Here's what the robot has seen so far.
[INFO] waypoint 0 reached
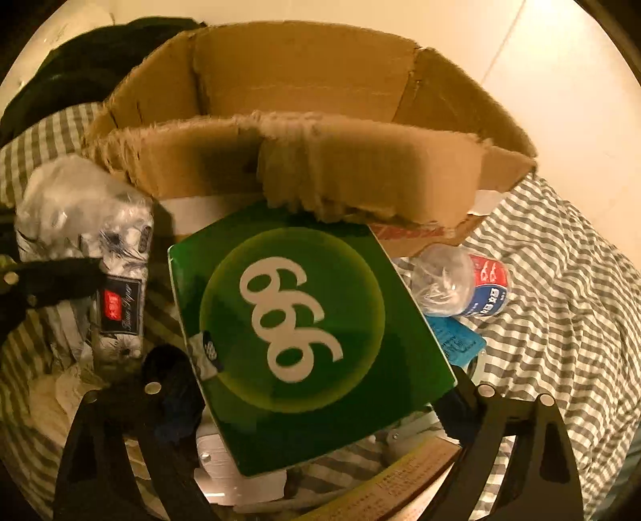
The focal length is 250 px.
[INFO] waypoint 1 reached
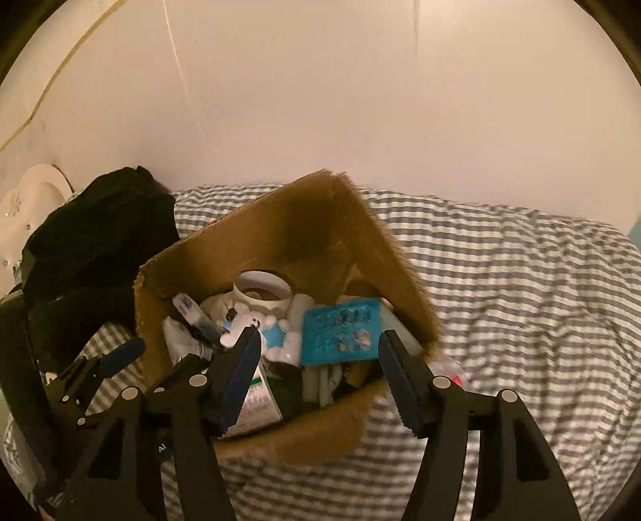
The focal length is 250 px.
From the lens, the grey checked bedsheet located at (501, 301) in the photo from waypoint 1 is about 27.7 cm away.
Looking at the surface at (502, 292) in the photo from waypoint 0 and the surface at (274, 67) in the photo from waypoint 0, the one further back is the surface at (274, 67) in the photo from waypoint 0.
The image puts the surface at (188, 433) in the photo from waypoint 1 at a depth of 5.0 cm.
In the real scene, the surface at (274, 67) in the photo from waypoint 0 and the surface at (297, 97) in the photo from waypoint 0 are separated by 5.0 cm, point to point.
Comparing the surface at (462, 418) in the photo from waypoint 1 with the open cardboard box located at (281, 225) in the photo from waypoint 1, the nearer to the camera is the surface at (462, 418) in the photo from waypoint 1.
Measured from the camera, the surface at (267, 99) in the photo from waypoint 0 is 24.2 cm away.
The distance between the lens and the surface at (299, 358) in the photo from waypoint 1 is 25.0 cm.
